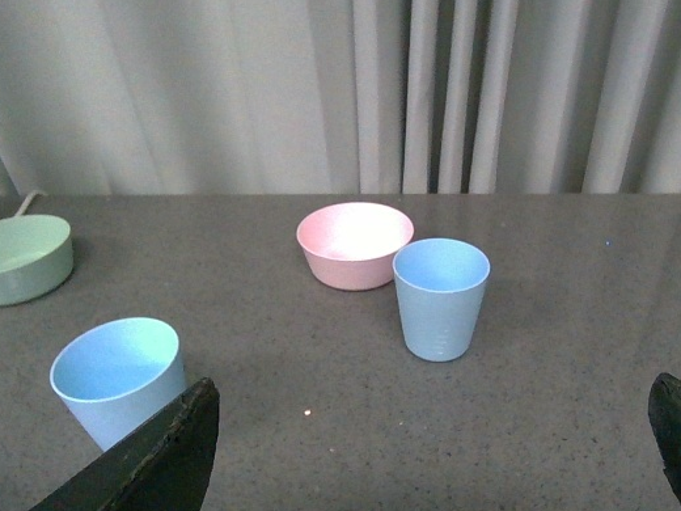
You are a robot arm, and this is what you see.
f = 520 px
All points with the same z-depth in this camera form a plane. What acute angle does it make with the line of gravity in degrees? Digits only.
32
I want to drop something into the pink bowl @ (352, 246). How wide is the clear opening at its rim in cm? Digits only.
10.9
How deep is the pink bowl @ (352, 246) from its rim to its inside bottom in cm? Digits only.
4.1
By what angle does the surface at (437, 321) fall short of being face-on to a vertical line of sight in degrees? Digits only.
84
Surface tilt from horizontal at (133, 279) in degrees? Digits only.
0
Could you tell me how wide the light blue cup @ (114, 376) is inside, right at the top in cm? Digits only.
6.9
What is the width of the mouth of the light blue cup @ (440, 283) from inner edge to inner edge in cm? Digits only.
7.4
